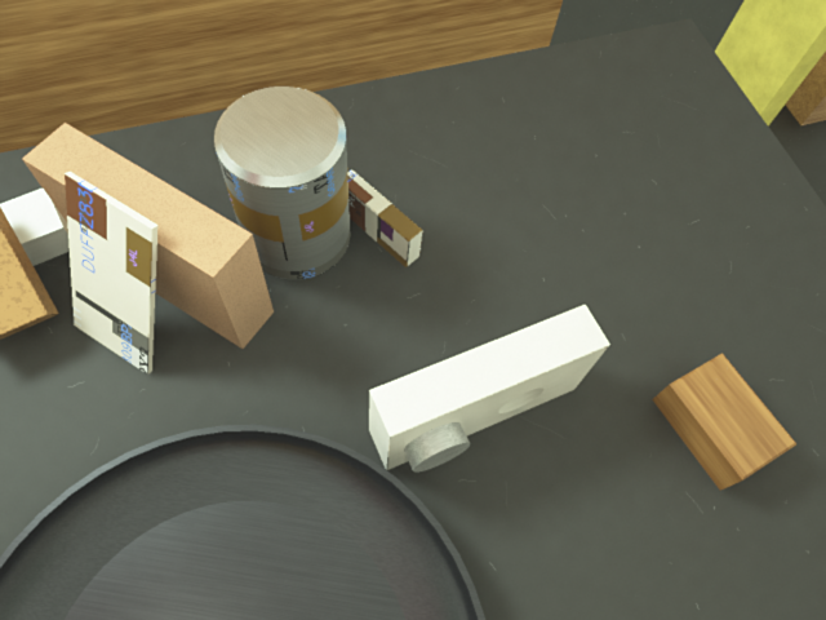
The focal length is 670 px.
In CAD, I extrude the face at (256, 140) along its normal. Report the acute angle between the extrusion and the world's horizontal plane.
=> 90 degrees
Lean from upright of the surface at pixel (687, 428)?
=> 0 degrees
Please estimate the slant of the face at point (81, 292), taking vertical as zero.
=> 25 degrees
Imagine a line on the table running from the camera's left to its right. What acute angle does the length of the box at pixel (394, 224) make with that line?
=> 44 degrees
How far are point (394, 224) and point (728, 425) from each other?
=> 24.0 centimetres
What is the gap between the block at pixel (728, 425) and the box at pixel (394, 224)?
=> 18.3 centimetres
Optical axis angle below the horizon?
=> 63 degrees
